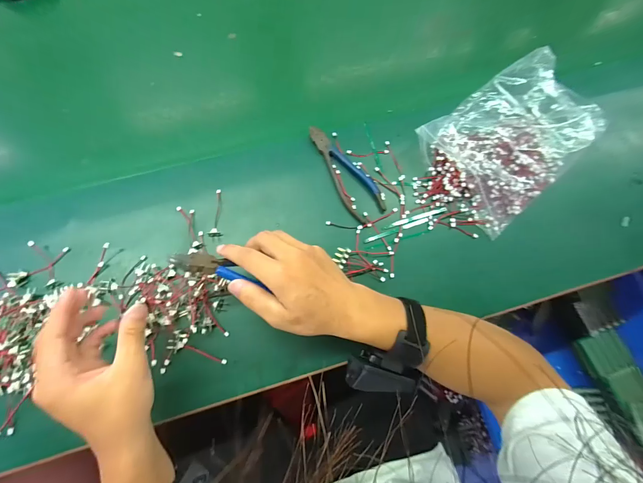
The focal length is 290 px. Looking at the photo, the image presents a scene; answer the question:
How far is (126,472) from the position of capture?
24.1 centimetres

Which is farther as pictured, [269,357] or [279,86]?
[279,86]

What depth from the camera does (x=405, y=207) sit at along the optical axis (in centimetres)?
38.0

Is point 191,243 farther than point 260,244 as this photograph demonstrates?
Yes

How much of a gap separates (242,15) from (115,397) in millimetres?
1010

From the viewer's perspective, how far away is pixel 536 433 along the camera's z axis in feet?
0.85

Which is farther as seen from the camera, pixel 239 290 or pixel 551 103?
pixel 551 103

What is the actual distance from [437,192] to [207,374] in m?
0.35

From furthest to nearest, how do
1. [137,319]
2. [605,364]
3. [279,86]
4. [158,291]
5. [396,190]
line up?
[279,86] → [605,364] → [396,190] → [158,291] → [137,319]

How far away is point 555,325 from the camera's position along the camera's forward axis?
71.0 centimetres

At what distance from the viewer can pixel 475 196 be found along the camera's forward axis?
37.8cm

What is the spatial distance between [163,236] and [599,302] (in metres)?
0.89

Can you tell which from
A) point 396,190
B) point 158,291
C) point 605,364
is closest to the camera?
point 158,291

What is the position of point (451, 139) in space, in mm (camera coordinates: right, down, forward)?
(172, -135, 385)

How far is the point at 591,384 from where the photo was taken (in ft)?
2.29

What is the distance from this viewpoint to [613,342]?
0.66 meters

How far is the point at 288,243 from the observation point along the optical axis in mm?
282

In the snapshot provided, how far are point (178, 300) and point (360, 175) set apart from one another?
0.881 feet

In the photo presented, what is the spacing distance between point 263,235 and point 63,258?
0.26 metres

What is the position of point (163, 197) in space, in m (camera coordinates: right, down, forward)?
(-0.202, -0.056, 0.372)

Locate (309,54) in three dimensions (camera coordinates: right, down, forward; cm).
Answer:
(-4.1, -61.7, 96.5)

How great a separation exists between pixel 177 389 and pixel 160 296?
0.10 metres

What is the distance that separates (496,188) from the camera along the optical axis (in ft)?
1.20
